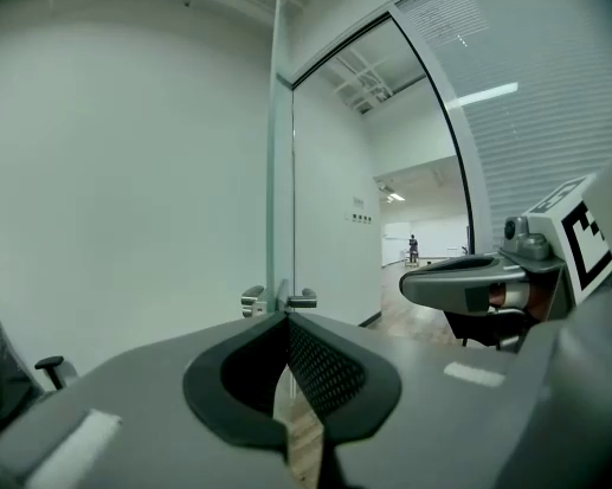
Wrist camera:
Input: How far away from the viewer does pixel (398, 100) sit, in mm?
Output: approx. 2037 mm
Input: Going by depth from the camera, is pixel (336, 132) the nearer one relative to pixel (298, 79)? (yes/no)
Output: no
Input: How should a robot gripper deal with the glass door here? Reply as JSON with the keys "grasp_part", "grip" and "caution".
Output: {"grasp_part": "the metal handle", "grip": "close the jaws firmly around the handle", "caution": "move slowly and avoid knocking the glass"}
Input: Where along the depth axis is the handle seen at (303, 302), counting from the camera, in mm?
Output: approx. 289 mm
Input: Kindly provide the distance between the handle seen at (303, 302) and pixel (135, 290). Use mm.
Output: approx. 914 mm
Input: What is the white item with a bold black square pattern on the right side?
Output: A fiducial marker
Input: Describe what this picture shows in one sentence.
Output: A wide-angle view past grey gripper jaws shows a glass door with metal handles, a white wall on the left, and a second gripper on the right, with a bright room and a distant figure beyond.
